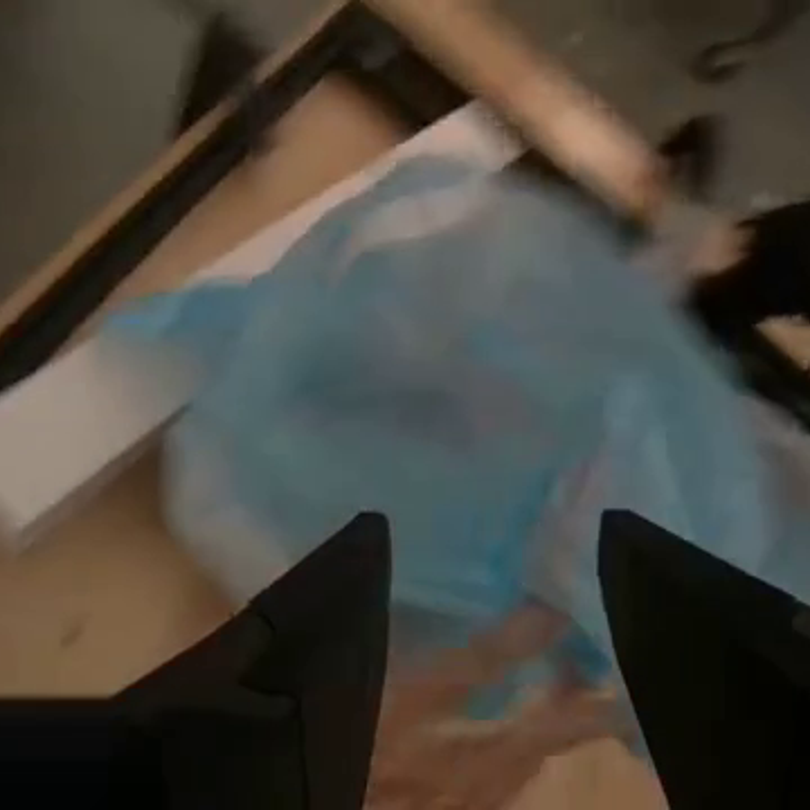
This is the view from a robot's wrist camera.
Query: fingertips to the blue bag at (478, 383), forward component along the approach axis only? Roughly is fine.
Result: 9 inches.
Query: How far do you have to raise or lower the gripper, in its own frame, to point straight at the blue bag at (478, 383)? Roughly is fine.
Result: Down: 2 inches.
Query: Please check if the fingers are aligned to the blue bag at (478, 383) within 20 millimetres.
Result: No.
